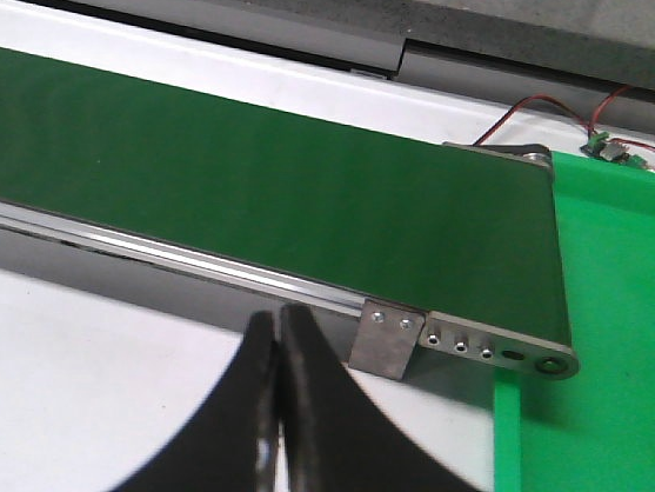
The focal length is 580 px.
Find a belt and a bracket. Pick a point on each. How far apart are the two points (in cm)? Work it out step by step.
Belt: pixel (198, 174), depth ~ 37.1 cm
Bracket: pixel (387, 341), depth ~ 33.1 cm
Gap in the image plane ~ 14.9 cm
Depth gap = 37.1 - 33.1 = 4.0 cm
Straight-line distance = sqrt(gap in the image plane**2 + depth gap**2) = sqrt(14.9**2 + 4.0**2) = 15.4 cm
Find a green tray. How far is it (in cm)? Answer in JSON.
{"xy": [596, 317], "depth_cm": 39.8}
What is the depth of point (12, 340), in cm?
35.5
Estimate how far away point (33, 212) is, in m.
0.343
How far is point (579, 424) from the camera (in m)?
0.341
